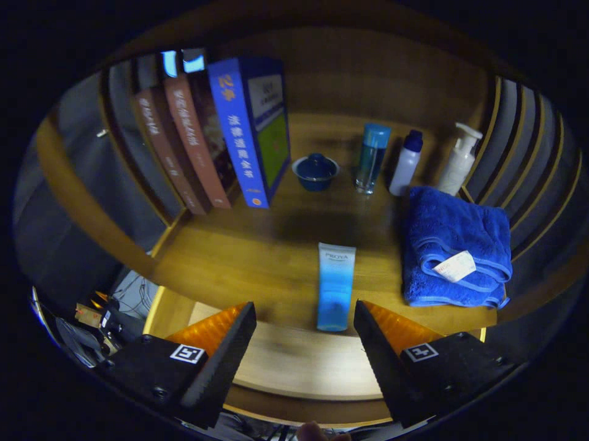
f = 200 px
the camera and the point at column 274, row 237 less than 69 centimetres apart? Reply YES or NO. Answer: YES
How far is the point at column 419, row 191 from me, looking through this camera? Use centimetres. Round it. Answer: 23 centimetres
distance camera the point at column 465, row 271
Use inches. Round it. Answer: 6 inches
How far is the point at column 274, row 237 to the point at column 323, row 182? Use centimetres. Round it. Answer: 12 centimetres
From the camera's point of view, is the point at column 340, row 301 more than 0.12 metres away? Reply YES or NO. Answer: YES
